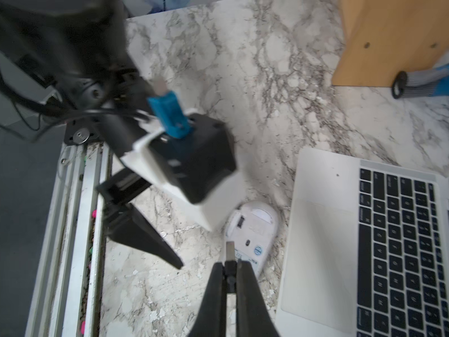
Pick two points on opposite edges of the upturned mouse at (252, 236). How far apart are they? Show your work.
True size ≈ 6.7 cm
Opposite edges: (225, 225), (272, 244)
Apparent size = sqrt((272 - 225)^2 + (244 - 225)^2) = 51 px
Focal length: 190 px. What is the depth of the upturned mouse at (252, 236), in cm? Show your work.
Distance from the camera = focal length * true size / apparent size = 190 * 6.7 / 51 = 25.0 cm
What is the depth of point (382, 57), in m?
0.31
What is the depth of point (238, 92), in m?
0.38
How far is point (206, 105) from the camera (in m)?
0.37
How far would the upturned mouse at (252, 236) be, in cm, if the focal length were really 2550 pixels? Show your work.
Distance from the camera = focal length * true size / apparent size = 2550 * 6.7 / 51 = 335.0 cm
